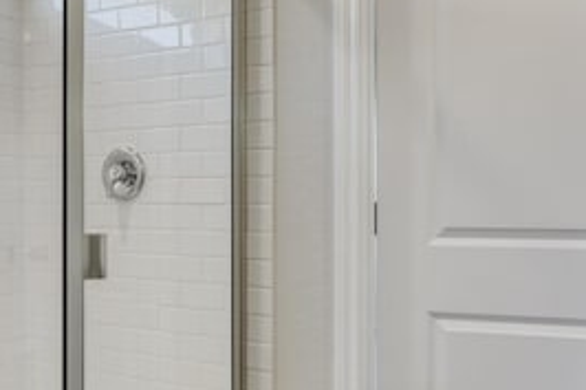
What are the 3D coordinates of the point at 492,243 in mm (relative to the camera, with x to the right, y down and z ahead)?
(489, 121, 1734)

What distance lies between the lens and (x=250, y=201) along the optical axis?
1.89 m

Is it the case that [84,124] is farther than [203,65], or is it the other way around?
[203,65]

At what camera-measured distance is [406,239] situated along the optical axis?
5.90 feet

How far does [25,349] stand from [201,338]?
1.64 feet

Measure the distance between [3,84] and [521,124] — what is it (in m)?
1.45

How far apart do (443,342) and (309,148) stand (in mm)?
607

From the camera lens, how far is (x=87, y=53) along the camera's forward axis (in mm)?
1594

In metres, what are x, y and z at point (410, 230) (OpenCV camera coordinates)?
(0.30, 0.09, 1.80)

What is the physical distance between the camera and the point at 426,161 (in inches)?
70.1

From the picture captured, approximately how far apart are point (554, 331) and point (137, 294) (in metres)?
1.07

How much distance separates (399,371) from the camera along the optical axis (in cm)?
180

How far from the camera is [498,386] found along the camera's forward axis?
1730 millimetres

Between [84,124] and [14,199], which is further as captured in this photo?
[14,199]

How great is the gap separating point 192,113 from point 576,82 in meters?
0.97

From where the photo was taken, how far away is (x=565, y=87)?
5.47 ft

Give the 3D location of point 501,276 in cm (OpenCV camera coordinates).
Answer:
(51, 20, 173)

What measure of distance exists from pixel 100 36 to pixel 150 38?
0.63 ft

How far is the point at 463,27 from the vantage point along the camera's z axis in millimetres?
1747

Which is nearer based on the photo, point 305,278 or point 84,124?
point 84,124

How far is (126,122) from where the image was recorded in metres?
1.79
